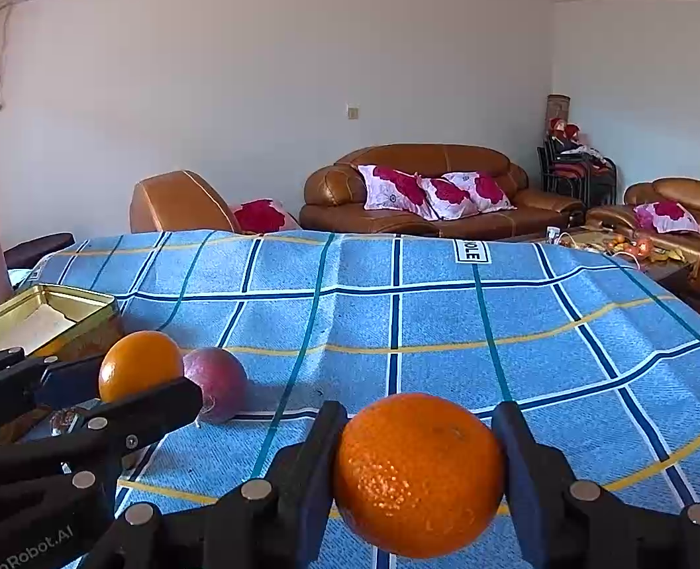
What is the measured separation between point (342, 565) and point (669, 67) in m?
4.399

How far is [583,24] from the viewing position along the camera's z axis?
10.396 ft

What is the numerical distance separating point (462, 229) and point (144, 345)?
241.7 centimetres

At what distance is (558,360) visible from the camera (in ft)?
0.864

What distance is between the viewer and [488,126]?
3.443 metres

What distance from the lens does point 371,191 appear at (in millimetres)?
2474

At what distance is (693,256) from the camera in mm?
1971

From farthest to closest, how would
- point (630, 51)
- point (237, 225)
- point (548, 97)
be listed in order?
1. point (548, 97)
2. point (630, 51)
3. point (237, 225)

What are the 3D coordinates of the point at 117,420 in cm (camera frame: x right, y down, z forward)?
(-7.6, 4.1, 11.0)

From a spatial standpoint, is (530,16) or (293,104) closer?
(293,104)

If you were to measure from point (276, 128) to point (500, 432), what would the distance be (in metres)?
2.778

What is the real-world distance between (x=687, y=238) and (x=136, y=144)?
378.9 cm

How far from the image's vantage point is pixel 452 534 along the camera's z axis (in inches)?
2.98

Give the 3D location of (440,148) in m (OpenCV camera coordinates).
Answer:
(0.683, -1.081, 3.036)

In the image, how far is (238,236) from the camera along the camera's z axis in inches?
17.84

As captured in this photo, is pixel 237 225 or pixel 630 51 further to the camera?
pixel 630 51

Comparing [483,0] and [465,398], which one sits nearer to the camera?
[465,398]

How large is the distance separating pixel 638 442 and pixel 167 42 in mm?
2797

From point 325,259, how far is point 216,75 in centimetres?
243.4

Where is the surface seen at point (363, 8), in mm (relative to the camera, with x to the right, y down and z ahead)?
(15, -2085, 2564)

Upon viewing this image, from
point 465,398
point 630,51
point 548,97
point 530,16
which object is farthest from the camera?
point 548,97

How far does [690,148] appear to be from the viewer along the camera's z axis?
2584mm

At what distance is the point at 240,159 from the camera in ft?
8.342
